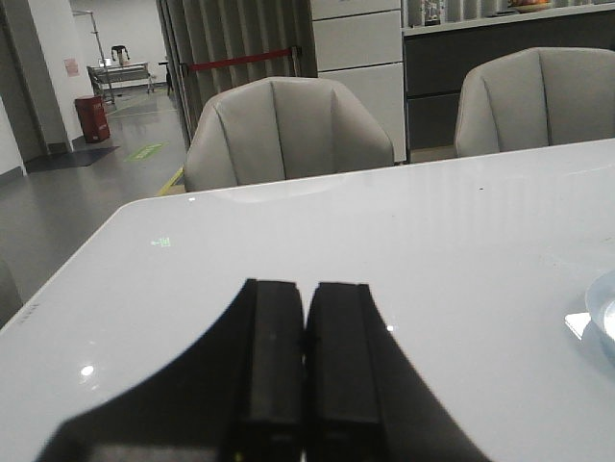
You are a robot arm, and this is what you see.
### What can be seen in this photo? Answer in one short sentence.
A white table with part of a round, pale item on it, two padded chairs, cabinets, a dark curtain, a red bin-like object, a far table and a black gripper.

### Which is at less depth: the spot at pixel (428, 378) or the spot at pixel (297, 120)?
spot at pixel (428, 378)

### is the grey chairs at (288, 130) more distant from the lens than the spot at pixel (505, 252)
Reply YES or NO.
YES

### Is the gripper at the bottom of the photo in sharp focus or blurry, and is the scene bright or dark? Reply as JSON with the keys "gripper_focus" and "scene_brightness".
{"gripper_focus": "blurry", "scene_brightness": "bright"}

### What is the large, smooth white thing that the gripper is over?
A table

